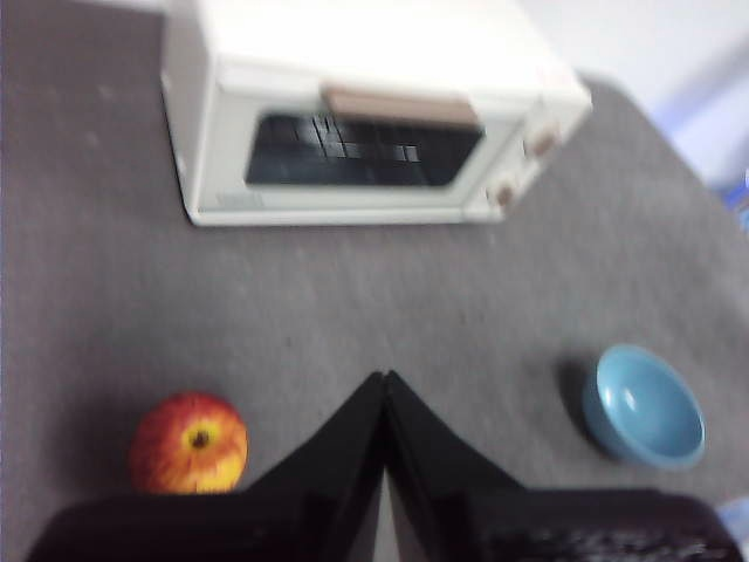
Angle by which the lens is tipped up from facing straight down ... 41°
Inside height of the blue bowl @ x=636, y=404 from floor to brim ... 0.050 metres
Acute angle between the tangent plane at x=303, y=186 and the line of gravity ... 2°
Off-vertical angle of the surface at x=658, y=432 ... 38°
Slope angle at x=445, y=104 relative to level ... 5°
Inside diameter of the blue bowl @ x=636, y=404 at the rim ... 0.105 metres
